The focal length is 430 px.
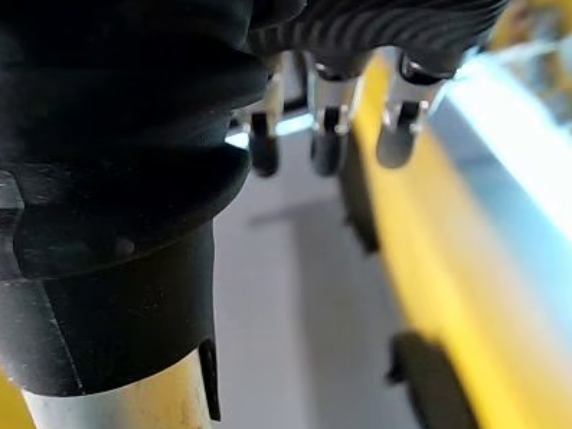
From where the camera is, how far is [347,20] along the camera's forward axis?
94mm

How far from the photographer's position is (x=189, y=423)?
3.59 inches

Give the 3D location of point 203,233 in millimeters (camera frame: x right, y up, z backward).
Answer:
(-16, -4, -84)

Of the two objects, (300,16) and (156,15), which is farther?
(300,16)

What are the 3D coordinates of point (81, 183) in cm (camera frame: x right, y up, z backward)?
(-2.8, 0.4, -5.8)

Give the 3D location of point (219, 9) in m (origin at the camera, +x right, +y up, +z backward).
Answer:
(-0.009, 0.029, -0.060)

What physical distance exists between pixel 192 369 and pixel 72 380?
23mm

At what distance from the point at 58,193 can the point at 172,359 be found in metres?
0.043

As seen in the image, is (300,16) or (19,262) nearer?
(19,262)

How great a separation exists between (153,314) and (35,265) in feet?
0.090

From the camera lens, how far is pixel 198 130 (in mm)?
65

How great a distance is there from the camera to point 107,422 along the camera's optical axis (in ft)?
0.265

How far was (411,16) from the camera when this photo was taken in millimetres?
95

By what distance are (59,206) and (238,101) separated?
3.1 centimetres

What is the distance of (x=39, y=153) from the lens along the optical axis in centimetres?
5.2

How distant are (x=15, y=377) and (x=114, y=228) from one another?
44mm

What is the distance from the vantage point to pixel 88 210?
5.9 centimetres

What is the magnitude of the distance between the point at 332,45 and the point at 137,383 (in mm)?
84

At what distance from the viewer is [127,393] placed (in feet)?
0.263

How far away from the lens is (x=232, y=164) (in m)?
0.074
